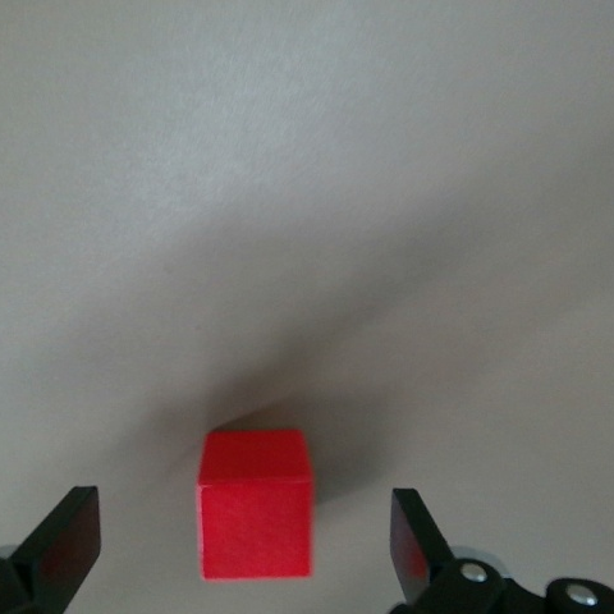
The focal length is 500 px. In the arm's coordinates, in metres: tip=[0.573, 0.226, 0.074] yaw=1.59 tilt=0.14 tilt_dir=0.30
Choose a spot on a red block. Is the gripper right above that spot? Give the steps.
Red block: pixel (255, 482)
Going straight down, the gripper lands at: (250, 403)
Error right in the image ≈ 0.002 m
Error up in the image ≈ -0.014 m
Image right, in the arm's axes = (cos(yaw), sin(yaw)) = (cos(1.59), sin(1.59)) = (-0.019, 1.000)
Image up, in the arm's axes = (-sin(yaw), cos(yaw)) = (-1.000, -0.019)
Move = error right × image right + error up × image up = 0.002 × (-0.019, 1.000) + (-0.014) × (-1.000, -0.019) = (0.014, 0.002) m
New position = tip + move = (0.573, 0.226) + (0.014, 0.002) = (0.587, 0.228) m
Distance to move = √(0.014² + 0.002²) = 0.014 m
Lined up (within 0.02 m)? 0.014 < 0.02, so yes
